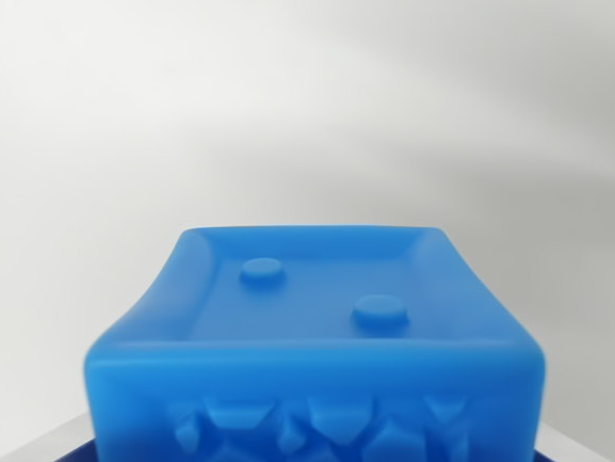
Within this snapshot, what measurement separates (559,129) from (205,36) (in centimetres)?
15.8

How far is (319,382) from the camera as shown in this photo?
0.068 meters

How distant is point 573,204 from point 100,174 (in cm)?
21.5

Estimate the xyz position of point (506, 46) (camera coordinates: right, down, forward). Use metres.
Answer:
(0.084, -0.078, 0.227)

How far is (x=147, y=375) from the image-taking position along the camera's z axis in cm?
6.8

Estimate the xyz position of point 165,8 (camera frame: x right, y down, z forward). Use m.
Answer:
(-0.059, -0.092, 0.227)

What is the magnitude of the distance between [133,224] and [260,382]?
200 millimetres

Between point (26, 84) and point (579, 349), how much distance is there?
0.284 metres

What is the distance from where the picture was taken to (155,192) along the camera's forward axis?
0.249m

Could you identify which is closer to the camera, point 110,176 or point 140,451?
point 140,451

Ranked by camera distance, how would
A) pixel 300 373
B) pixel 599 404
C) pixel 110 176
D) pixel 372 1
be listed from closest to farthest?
pixel 300 373 → pixel 372 1 → pixel 110 176 → pixel 599 404

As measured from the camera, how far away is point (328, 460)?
0.072 m

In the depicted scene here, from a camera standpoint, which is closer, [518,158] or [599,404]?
[518,158]

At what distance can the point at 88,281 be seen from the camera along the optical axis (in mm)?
261

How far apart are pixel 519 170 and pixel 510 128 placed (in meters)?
0.019

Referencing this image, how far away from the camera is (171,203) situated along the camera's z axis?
0.819 ft

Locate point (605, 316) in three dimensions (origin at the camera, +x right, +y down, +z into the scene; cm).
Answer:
(14.5, 4.1, 26.0)

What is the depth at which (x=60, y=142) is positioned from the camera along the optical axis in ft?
0.799

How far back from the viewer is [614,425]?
0.276 metres

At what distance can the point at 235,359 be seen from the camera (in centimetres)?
6.8

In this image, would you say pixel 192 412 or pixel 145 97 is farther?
pixel 145 97

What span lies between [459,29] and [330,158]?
0.250 ft

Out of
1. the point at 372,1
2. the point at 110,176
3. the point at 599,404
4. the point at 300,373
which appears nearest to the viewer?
the point at 300,373
